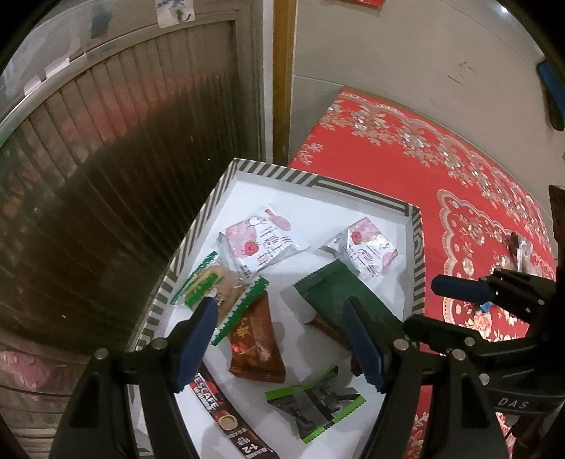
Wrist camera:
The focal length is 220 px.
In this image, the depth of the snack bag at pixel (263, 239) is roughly 20 cm.
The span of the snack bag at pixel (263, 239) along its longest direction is 8 cm.
